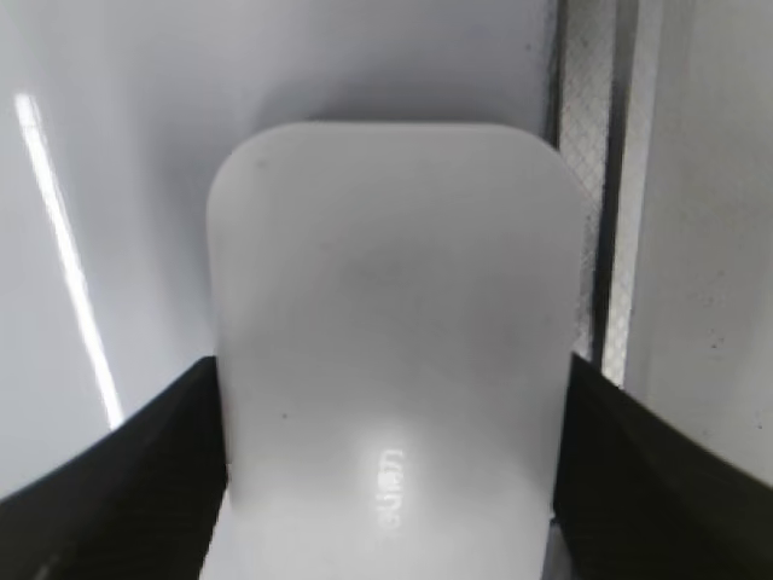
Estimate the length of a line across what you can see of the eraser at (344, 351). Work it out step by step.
Physical span ≈ 6.0 cm
Opposite edges: (218, 351), (570, 351)
Span in pixels = 570 − 218 = 352 px
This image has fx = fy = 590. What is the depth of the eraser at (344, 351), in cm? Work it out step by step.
Distance from the camera = focal length × physical span ÷ span in pixels = 590 × 6.0 ÷ 352 = 10.1 cm
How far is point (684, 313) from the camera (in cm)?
14.6
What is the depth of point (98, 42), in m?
0.120
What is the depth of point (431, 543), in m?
0.111
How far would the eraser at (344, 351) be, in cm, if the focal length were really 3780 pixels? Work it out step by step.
Distance from the camera = focal length × physical span ÷ span in pixels = 3780 × 6.0 ÷ 352 = 64.4 cm
